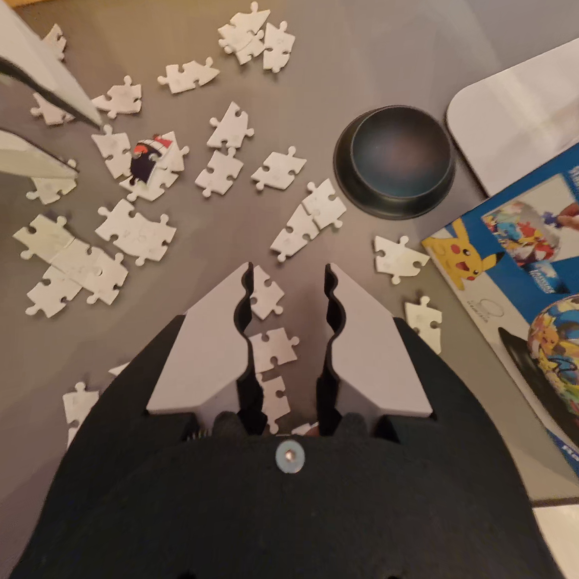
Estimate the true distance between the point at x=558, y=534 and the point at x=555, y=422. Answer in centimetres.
7.0

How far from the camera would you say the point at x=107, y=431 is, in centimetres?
5.7

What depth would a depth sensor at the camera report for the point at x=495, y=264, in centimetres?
12.9

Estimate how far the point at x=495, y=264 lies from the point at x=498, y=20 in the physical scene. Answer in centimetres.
22.8

